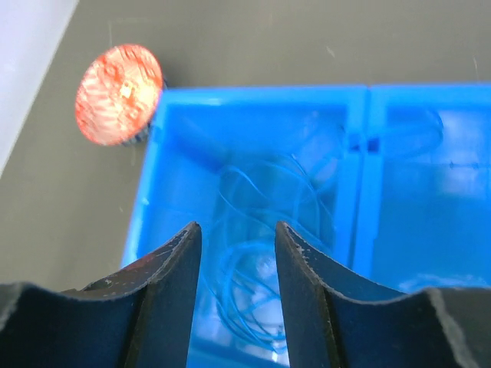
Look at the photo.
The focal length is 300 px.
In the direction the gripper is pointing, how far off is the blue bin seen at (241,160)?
The remaining forward travel before the fingers are even with the blue bin seen at (241,160) is 14.4cm.
